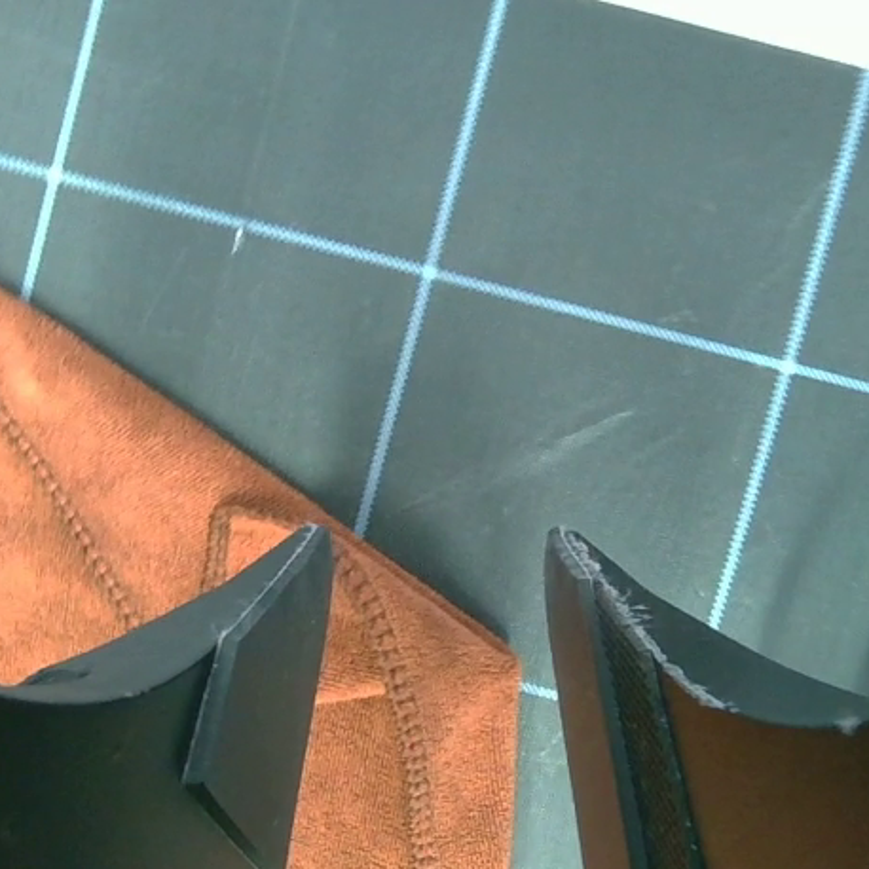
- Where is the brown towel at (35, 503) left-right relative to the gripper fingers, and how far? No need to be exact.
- Left by 12 centimeters
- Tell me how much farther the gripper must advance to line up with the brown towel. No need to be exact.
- Approximately 4 centimeters
